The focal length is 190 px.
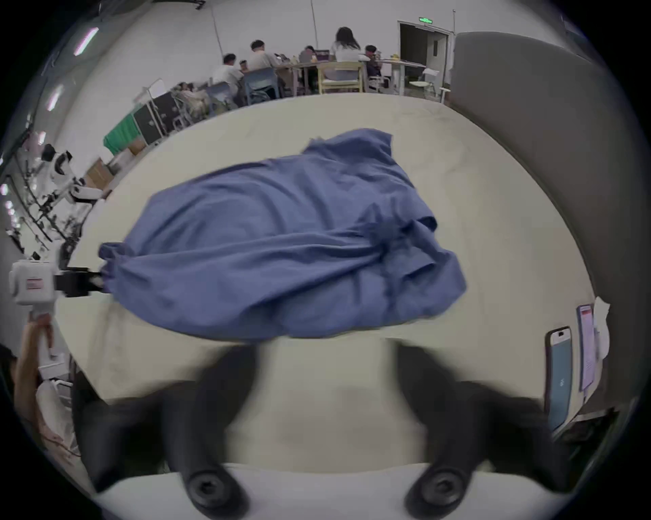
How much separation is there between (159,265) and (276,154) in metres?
0.346

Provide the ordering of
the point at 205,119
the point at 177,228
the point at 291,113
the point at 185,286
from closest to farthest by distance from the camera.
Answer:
the point at 185,286 → the point at 177,228 → the point at 291,113 → the point at 205,119

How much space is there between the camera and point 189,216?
0.301m

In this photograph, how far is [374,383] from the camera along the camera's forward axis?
157 mm

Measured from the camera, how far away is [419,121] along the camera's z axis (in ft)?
1.661

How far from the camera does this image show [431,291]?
0.186 metres

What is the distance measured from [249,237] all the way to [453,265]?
269 mm

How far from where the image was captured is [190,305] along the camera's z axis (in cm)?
20.5

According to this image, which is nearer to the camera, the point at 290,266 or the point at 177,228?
the point at 290,266

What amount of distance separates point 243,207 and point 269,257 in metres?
0.128

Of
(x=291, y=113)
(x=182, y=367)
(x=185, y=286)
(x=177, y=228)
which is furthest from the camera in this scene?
(x=291, y=113)

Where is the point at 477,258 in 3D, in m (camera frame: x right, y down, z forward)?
(0.213, -0.003, 0.216)

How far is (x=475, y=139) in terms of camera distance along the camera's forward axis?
1.457 feet

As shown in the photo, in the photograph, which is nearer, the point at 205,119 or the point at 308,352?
the point at 308,352

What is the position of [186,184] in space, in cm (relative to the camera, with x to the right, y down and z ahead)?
(-36.2, -19.8, 39.3)

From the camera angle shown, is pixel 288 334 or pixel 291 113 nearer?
pixel 288 334

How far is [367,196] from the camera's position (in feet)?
0.921

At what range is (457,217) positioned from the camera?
10.15 inches

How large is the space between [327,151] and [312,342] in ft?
1.031

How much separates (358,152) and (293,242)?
0.220m

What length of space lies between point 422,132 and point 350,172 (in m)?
0.360

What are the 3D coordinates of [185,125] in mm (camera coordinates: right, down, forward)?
(-3311, -3197, 3010)

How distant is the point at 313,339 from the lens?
185 mm
